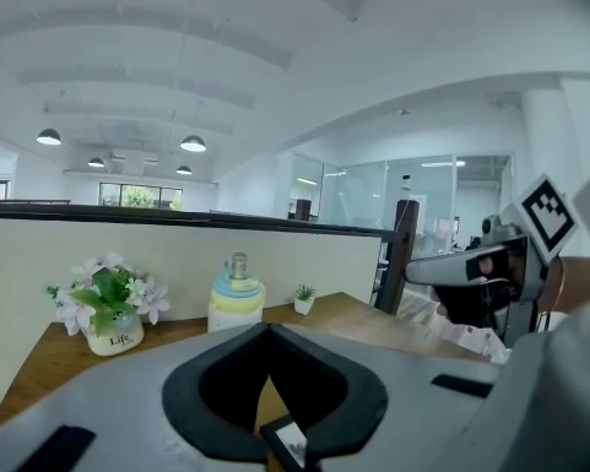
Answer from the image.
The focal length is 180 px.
Of the surface at (x=296, y=71) and the yellow-and-blue mug at (x=234, y=302), the one in front from the camera's view is the yellow-and-blue mug at (x=234, y=302).
Straight-line distance, the white flower pot at (x=117, y=338) to the surface at (x=288, y=169): 11 ft.
Along the camera's viewing axis, the surface at (x=301, y=205) is 8 ft out.
Of the white flower pot at (x=117, y=338) and the surface at (x=112, y=243), the one sitting further away is the surface at (x=112, y=243).
From the viewpoint, the surface at (x=266, y=66) is farther than the surface at (x=281, y=266) by approximately 6 ft.
Measured from the camera, the surface at (x=288, y=169) is 11 ft away.
The distance between the lens and the surface at (x=380, y=134) is 11 ft.
